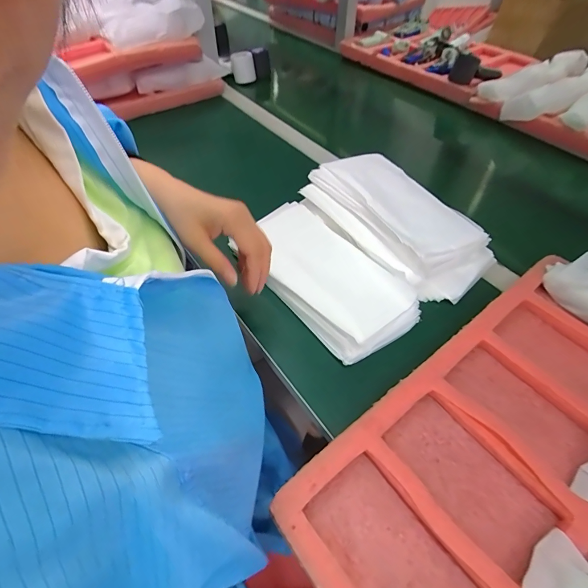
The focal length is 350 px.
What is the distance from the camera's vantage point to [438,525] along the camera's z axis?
27.4 centimetres

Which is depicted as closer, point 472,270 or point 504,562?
point 504,562

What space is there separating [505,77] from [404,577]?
3.057ft

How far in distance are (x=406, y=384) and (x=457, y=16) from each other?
2287 millimetres

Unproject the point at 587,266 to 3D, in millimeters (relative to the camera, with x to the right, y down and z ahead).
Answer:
(346, -33, 418)

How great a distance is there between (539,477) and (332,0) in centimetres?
114.4

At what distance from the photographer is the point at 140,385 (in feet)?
0.502

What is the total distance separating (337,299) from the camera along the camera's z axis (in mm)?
420

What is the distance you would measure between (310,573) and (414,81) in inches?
38.85

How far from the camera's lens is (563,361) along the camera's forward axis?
376mm

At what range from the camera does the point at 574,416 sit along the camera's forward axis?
0.337m

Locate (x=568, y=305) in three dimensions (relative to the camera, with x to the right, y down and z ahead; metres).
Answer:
(0.323, 0.013, 0.417)

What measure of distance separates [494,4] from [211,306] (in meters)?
2.248

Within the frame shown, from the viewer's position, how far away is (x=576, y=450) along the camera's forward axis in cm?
32.0

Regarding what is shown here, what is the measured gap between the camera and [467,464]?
0.316m

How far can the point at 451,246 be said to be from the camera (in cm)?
43.7

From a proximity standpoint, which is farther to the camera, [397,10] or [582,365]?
[397,10]

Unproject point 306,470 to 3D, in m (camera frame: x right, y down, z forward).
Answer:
(0.011, 0.148, 0.297)

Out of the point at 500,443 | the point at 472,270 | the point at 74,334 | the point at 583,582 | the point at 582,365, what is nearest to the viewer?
the point at 74,334

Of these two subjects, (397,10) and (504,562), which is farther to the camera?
(397,10)

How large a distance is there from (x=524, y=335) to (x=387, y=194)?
9.82 inches

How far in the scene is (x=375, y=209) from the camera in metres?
0.468

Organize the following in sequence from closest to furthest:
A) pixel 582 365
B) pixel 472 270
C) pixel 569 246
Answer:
pixel 582 365 → pixel 472 270 → pixel 569 246
